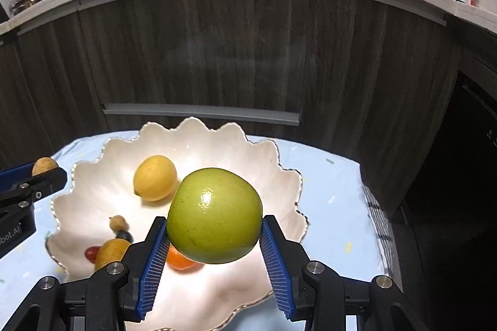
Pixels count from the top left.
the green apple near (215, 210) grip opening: 41 mm
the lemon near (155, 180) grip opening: 56 mm
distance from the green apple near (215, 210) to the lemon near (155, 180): 201 mm
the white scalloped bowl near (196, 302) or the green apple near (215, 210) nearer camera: the green apple
